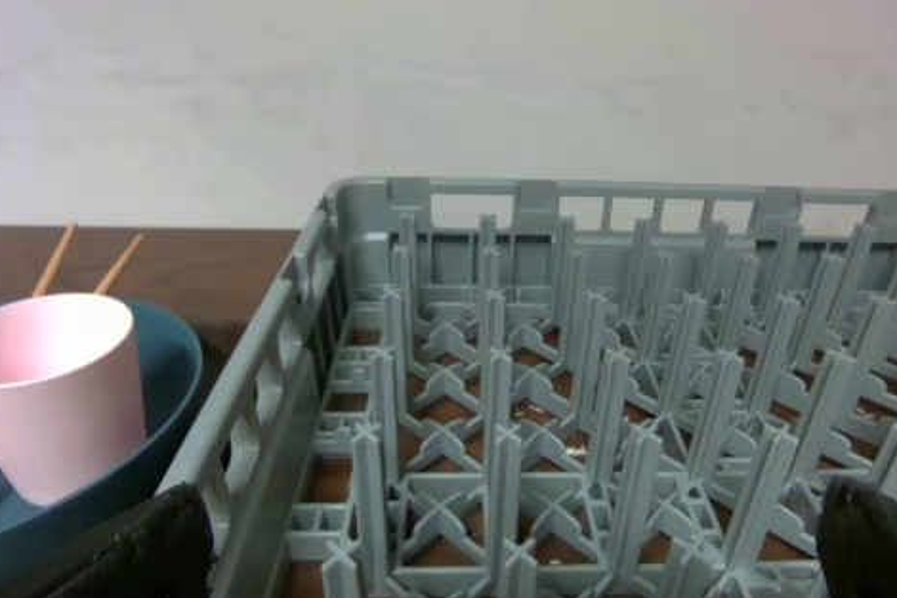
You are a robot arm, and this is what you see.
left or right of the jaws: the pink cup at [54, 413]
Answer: Left
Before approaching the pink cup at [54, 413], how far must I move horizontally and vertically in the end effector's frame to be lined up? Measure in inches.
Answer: 7.4 in to the left / 3.0 in down
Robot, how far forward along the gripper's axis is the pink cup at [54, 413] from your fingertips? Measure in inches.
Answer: 5.6 in
